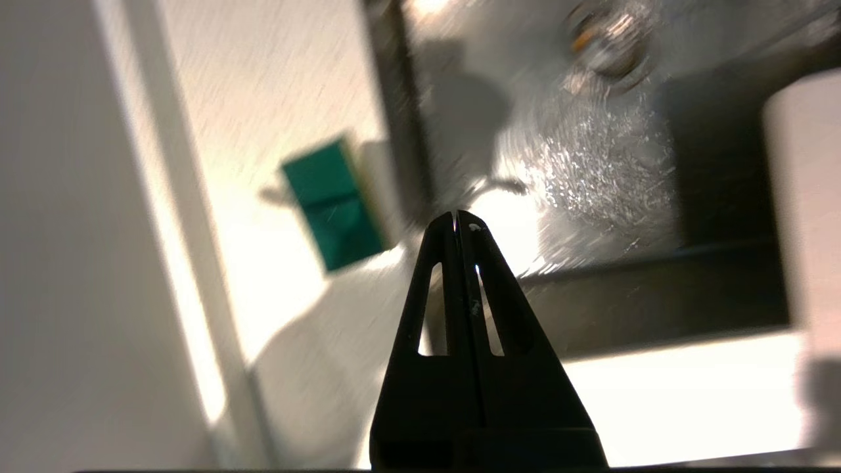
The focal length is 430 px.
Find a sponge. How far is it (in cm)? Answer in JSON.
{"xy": [319, 175], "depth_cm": 33.4}
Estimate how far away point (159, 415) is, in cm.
30.0
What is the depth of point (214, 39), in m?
0.347
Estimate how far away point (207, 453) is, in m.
0.338
